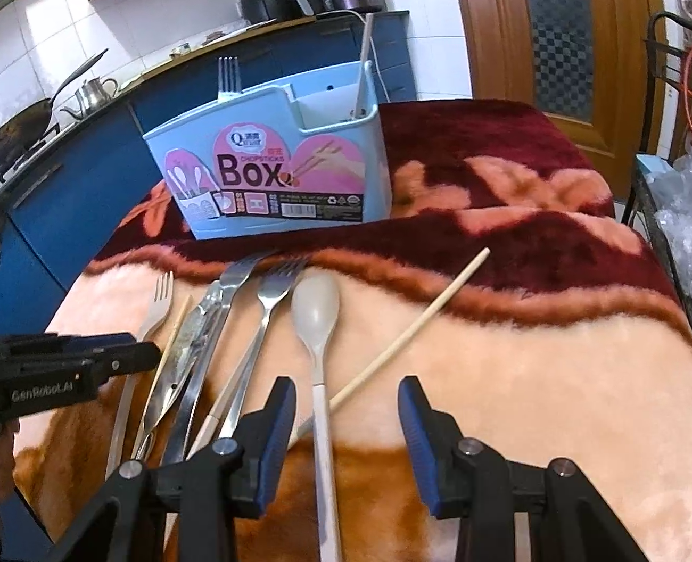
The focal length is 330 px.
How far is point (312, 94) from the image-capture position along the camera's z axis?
0.231m

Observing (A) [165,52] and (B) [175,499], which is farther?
(A) [165,52]

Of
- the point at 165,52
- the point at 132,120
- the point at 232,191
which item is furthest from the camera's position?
the point at 165,52

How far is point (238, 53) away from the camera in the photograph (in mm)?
711

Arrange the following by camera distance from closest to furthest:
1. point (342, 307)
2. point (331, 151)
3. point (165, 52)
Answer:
point (342, 307) → point (331, 151) → point (165, 52)

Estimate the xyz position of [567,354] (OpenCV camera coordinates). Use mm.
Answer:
(106, 33, 126)

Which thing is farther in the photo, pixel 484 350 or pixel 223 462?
pixel 484 350

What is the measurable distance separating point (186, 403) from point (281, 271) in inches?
3.95

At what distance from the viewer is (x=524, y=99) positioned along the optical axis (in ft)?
3.417

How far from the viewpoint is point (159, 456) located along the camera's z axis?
13.5 cm

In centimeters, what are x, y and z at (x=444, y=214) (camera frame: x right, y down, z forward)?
(6.9, -4.8, 22.0)

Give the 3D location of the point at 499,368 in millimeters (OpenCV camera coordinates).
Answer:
(70, 39, 133)

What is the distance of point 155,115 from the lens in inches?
24.54

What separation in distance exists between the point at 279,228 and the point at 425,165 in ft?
0.471

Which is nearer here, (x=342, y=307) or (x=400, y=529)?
(x=400, y=529)

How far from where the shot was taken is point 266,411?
0.306 ft

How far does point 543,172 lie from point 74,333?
18.19 inches

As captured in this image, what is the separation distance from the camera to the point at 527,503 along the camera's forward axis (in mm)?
58

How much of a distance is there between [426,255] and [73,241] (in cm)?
78.7

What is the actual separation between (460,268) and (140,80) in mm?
785

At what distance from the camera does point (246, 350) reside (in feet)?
0.572

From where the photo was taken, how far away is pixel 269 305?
0.605 feet

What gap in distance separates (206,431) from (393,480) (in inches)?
3.59
